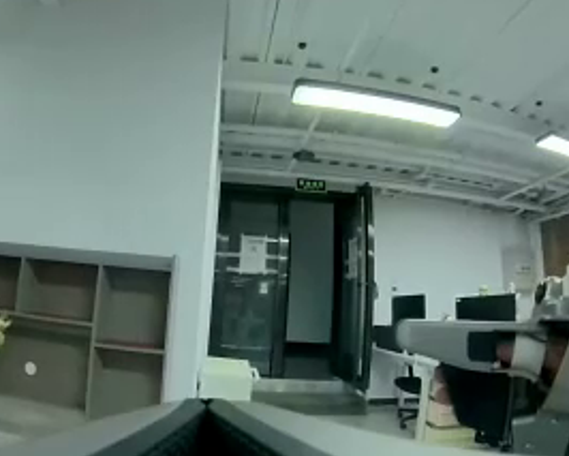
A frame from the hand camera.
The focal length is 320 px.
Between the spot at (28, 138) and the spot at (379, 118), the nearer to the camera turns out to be the spot at (28, 138).
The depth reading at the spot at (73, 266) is 3.4 feet.
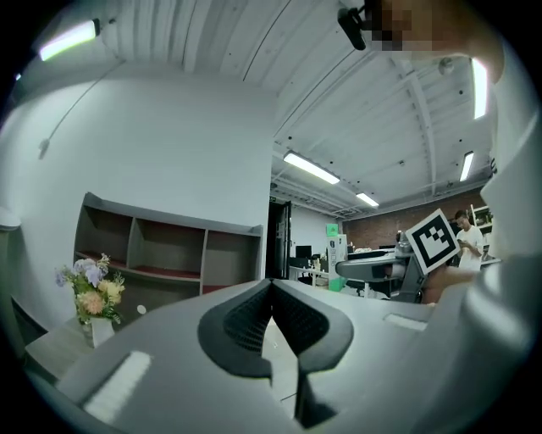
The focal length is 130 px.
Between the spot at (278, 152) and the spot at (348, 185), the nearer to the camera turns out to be the spot at (278, 152).
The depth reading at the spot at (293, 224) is 12.8 feet.
